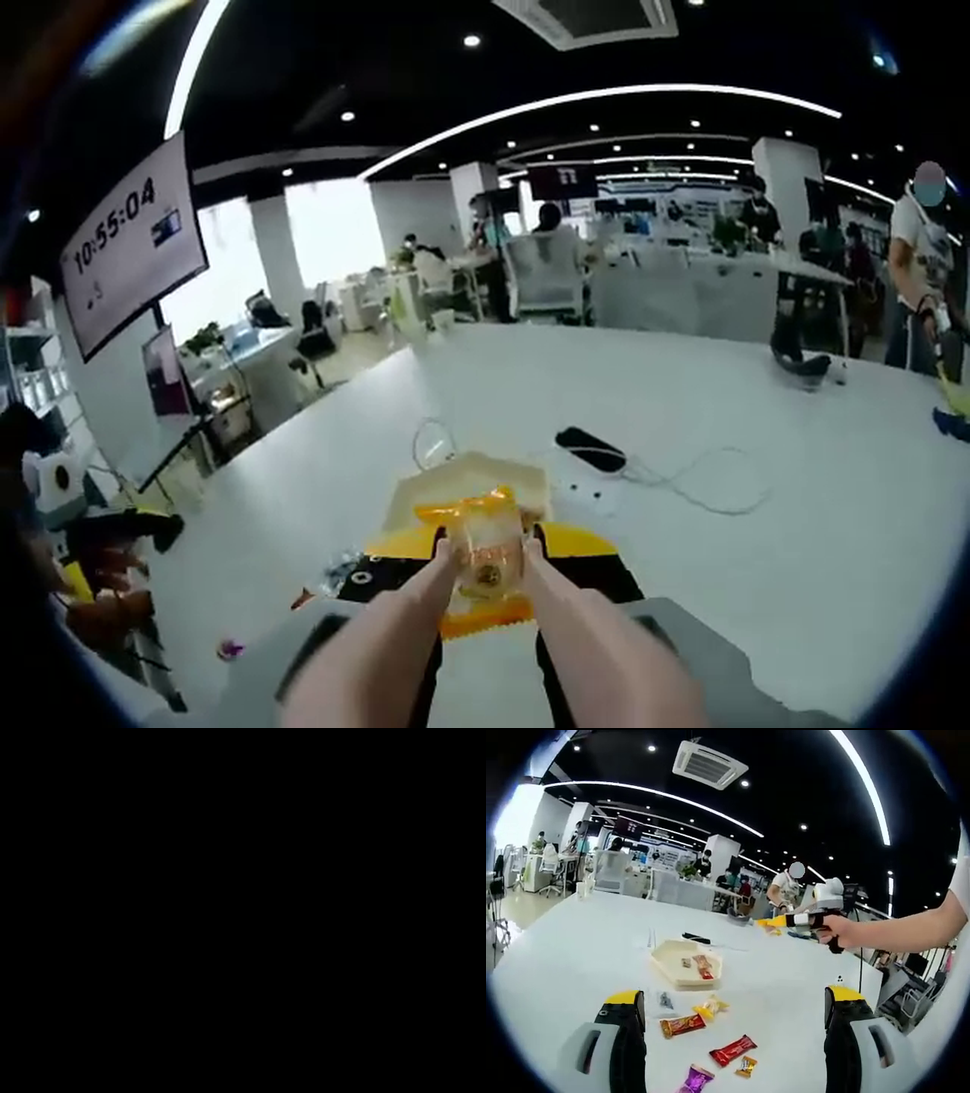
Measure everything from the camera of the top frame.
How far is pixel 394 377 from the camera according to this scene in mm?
807

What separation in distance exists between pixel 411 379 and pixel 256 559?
55.3 centimetres

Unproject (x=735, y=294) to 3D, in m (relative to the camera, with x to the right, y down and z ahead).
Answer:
(1.686, -0.563, 1.694)

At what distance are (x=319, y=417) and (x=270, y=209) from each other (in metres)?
4.851

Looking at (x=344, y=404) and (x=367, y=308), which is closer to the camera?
(x=344, y=404)

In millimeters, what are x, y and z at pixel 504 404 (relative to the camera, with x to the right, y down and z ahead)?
(24, 52, 603)

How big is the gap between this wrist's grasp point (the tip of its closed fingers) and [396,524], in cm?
28.8

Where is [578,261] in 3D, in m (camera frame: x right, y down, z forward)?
(0.585, -0.775, 2.015)

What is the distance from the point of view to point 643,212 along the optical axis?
16.817 ft

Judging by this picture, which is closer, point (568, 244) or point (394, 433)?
point (394, 433)

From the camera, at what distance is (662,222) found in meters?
4.990

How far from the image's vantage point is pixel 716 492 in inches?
12.29

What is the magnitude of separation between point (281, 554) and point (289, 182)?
17.987 ft

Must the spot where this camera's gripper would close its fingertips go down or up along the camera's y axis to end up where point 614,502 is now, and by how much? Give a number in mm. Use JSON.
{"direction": "down", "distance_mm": 97}

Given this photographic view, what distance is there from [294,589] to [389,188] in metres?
6.208

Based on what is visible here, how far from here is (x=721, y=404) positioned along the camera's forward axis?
0.464 meters

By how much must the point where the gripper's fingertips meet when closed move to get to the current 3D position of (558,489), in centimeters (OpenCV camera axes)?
(7.5, 8.9, 26.1)

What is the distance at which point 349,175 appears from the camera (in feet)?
14.457

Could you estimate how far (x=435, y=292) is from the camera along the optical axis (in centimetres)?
355.3

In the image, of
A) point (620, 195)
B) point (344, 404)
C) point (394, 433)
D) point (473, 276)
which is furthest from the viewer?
point (620, 195)

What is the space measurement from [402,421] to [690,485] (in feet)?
1.663

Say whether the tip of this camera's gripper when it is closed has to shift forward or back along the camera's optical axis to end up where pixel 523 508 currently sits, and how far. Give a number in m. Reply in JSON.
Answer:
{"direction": "forward", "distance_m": 0.225}

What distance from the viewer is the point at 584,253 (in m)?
2.095

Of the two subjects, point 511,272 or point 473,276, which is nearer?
point 511,272

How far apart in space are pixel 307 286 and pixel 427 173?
3.352m

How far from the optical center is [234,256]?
3.225 meters

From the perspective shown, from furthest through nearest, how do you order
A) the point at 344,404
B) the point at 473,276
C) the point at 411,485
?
the point at 473,276, the point at 344,404, the point at 411,485
